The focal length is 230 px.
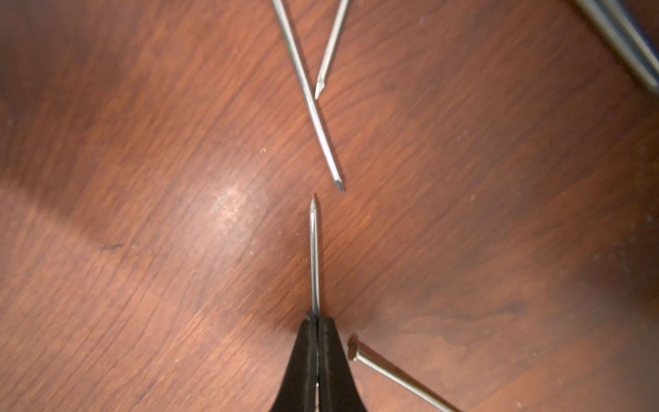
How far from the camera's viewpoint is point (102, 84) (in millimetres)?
70

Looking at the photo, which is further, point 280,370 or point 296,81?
point 280,370

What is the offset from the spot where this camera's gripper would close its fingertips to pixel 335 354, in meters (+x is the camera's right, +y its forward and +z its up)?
(0.005, -0.018, 0.003)

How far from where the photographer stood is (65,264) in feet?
0.283

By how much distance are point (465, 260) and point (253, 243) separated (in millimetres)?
83

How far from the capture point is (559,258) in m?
0.092

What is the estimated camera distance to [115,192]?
7.9 cm

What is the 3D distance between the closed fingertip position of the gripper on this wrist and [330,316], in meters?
0.008

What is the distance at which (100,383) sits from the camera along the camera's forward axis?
10.3 centimetres

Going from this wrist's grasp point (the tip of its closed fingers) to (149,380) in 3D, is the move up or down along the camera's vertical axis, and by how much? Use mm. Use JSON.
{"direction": "down", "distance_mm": 24}

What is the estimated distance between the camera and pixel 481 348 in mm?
104

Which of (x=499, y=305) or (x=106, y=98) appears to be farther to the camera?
(x=499, y=305)

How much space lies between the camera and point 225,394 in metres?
0.107

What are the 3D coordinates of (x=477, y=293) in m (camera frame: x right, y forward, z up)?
(0.066, 0.095, -0.035)

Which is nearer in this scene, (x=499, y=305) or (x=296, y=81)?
(x=296, y=81)

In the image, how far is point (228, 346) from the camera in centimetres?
9.9

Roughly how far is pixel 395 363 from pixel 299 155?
0.096 m

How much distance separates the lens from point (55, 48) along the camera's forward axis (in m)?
0.067

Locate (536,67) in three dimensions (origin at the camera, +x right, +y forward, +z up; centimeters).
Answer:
(6.8, 7.2, 4.0)

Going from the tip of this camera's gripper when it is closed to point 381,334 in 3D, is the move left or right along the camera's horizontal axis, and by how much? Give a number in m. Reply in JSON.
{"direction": "right", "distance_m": 0.026}

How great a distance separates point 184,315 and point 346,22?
115 mm

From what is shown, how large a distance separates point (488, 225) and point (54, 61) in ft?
0.495

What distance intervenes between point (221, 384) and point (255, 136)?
105 millimetres

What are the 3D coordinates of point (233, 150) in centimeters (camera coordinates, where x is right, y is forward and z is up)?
(-2.8, 7.7, 1.6)

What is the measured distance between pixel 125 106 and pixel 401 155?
0.090 meters
